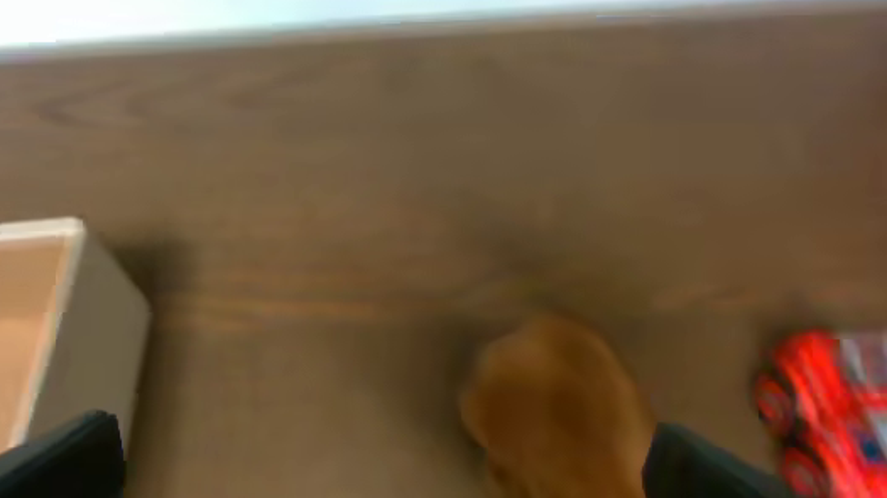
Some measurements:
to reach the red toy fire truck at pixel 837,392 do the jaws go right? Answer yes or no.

Yes

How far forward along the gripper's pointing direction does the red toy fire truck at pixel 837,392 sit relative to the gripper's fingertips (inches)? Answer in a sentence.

The axial distance from the jaws to the red toy fire truck at pixel 837,392 is 6.2 inches.

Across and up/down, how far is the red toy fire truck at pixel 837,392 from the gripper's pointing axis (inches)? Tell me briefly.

Go 9.3 inches to the right and 4.2 inches down.

